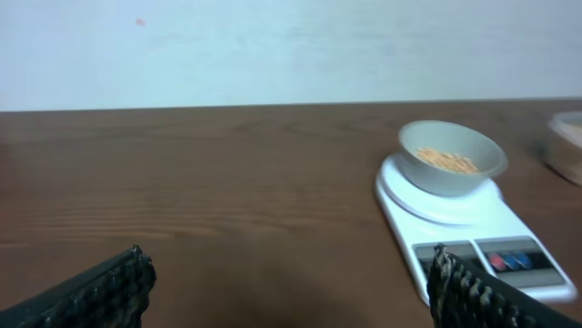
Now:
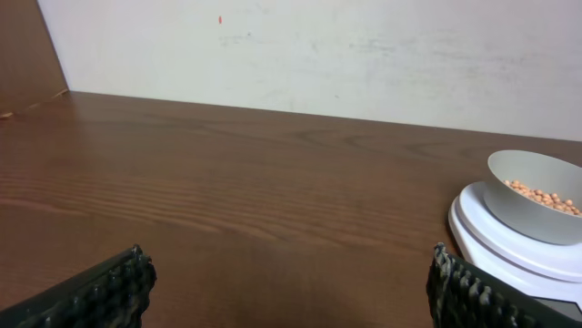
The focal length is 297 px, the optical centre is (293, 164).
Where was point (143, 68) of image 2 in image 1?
[66, 80]
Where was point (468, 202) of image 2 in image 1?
[390, 173]
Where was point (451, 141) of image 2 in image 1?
[380, 114]
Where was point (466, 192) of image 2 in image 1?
[387, 164]
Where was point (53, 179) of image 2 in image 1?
out of view
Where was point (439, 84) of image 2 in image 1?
[364, 62]
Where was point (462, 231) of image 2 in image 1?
[386, 199]
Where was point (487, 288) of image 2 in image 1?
on the gripper
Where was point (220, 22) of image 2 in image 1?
[139, 23]
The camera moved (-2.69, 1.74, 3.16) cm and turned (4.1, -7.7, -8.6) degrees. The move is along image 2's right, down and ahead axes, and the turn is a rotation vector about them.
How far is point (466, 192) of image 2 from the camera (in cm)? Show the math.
In image 1: (387, 164)
Lens distortion: small
Corrected for the turn = (387, 164) rotated by (-4.1, 7.7, 8.6) degrees = (431, 204)
Disparity in x = 431 - 466 = -35 px
Pixels from centre = 431 - 293 = 138 px
Depth = (focal length * move right - pixels from centre * move ahead) / disparity = (297 * (-2.69) - 138 * 3.16) / (-35) = (-798.93 - 436.08) / (-35) = -1235.01 / (-35) = 35.3 cm
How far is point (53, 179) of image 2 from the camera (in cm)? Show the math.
In image 1: out of view, so can't triangulate
Depth by eye: about 38.3 cm
